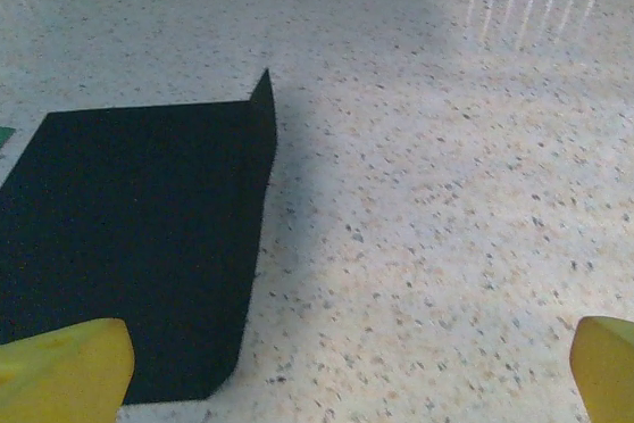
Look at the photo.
Prompt: What is the remaining forward travel for the fingers to reach the black paper envelope seen at [126, 212]? Report lengths in mm. Roughly is fine.
Response: Around 118 millimeters

Prompt: Estimate the left/right move needed to align the gripper with the black paper envelope seen at [126, 212]. Report lengths in mm. Roughly is fine.
Response: 108 millimeters left

